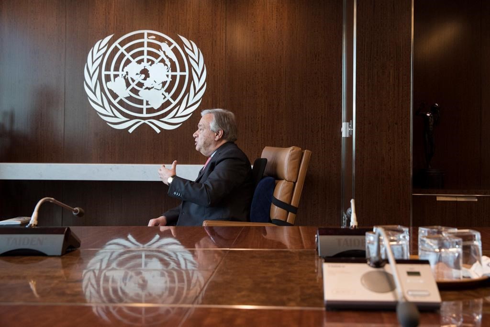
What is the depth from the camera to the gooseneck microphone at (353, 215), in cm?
131.2
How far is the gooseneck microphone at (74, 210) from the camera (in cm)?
141.8
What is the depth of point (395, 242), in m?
0.985
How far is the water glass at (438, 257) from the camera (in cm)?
95.8
